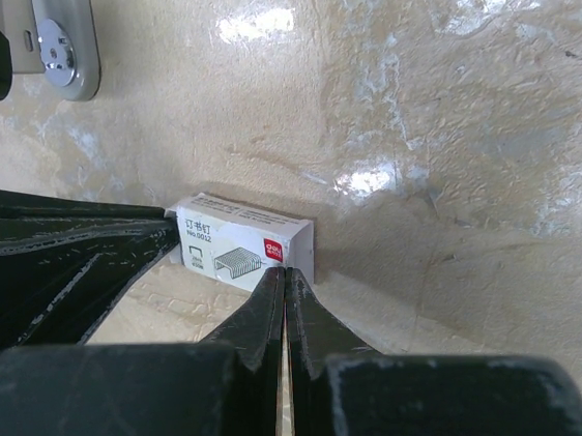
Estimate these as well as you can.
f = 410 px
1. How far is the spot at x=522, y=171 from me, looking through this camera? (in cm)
11.4 centimeters.
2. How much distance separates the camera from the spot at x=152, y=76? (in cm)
It's 17.2 centimeters away.
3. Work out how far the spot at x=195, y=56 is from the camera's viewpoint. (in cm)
15.7 centimeters or so.
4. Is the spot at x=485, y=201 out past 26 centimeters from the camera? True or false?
false
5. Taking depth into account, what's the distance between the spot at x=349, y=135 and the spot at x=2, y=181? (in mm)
Looks like 255 millimeters.
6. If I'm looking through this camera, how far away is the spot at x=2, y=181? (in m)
That's 0.273 meters.
